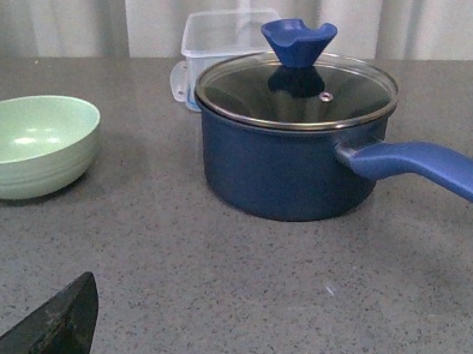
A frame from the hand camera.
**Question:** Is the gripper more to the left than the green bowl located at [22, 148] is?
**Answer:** No

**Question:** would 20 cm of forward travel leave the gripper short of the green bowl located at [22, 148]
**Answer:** Yes

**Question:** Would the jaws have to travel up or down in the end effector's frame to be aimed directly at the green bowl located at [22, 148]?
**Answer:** Down

